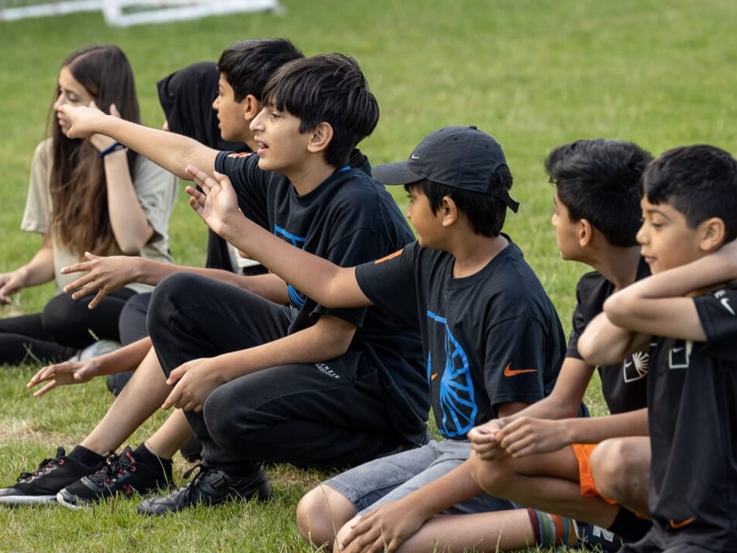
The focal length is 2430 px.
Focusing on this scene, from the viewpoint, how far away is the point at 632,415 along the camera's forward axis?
574cm

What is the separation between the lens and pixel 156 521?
7.17 meters

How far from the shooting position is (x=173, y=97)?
10012mm

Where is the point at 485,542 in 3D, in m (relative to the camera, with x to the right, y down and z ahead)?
(0.31, 0.70, 6.40)

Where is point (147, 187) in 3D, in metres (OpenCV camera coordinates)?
(-0.92, -0.37, 10.08)

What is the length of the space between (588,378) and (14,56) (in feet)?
72.4

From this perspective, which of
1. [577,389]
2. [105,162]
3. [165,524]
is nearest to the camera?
[577,389]

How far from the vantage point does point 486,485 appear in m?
5.79

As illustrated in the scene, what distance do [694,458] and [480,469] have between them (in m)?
0.70

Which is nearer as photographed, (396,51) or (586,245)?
(586,245)

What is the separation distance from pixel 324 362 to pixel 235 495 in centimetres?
50

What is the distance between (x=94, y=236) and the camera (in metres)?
10.0

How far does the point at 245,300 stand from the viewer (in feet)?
25.2

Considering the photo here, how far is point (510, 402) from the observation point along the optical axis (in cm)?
606

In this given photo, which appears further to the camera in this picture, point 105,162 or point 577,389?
point 105,162

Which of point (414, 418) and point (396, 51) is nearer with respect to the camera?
point (414, 418)

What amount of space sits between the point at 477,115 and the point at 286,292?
11369 mm

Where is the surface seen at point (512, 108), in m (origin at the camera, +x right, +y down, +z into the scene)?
(1.17, -1.36, 19.71)

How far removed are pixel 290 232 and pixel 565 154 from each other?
1734mm

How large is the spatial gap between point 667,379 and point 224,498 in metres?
2.36

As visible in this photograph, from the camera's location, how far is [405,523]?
621cm

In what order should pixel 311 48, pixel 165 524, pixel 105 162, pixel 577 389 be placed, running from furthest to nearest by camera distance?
pixel 311 48 > pixel 105 162 > pixel 165 524 > pixel 577 389

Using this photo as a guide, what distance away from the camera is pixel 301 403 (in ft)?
23.5
